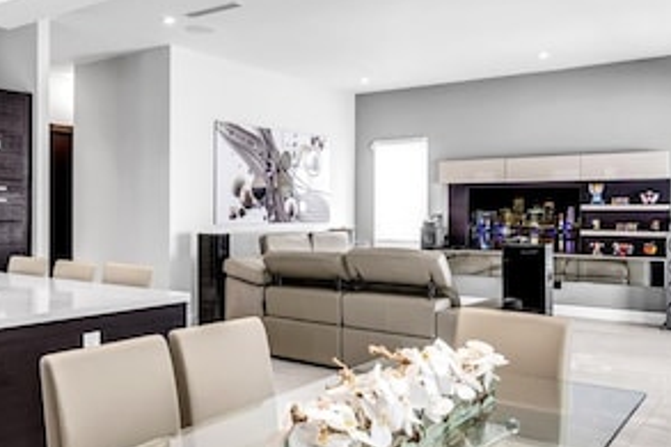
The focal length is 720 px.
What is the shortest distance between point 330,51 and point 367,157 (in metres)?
2.91

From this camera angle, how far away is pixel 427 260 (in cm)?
524

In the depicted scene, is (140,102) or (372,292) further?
(140,102)

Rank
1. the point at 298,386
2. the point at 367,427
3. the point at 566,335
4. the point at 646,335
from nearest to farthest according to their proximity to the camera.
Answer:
the point at 367,427 < the point at 566,335 < the point at 298,386 < the point at 646,335

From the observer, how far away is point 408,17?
6610mm

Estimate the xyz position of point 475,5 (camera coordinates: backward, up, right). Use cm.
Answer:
(-627, 186, 116)

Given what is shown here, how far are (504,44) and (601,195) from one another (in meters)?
2.42

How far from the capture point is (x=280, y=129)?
9.10m

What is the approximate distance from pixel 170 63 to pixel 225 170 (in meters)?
1.36

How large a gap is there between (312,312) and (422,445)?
3.96 metres

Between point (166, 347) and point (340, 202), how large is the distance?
8229 mm

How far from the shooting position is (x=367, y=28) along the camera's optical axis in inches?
275

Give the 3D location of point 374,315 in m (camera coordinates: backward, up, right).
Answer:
(-5.45, -0.69, 0.27)

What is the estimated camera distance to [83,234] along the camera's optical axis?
27.1 ft

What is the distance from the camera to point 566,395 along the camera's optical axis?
8.18ft

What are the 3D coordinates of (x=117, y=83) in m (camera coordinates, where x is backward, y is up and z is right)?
(-7.97, 1.60, -2.51)

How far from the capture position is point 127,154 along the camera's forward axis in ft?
25.7

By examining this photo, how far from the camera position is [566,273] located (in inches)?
358

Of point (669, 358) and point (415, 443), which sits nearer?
point (415, 443)

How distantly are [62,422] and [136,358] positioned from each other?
12.4 inches

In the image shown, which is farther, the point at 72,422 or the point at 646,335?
the point at 646,335

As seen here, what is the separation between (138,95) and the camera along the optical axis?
25.5ft

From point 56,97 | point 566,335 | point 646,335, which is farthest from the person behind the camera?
point 56,97
